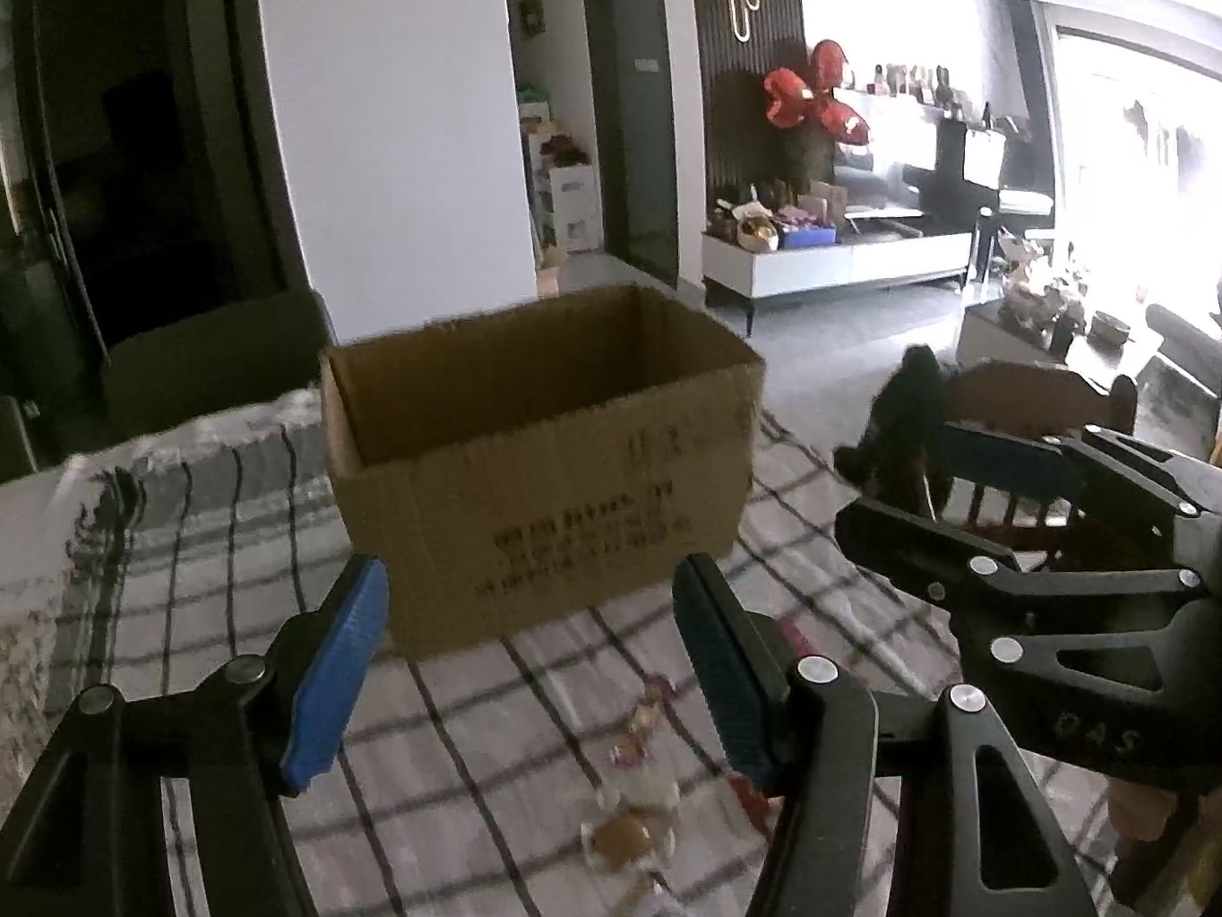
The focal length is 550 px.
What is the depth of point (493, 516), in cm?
26.1
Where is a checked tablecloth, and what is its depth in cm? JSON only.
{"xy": [500, 779], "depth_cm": 24.2}
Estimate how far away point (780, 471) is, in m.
0.422
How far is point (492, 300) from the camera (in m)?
1.471
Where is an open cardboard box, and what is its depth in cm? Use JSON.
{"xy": [546, 458], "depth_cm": 25.3}
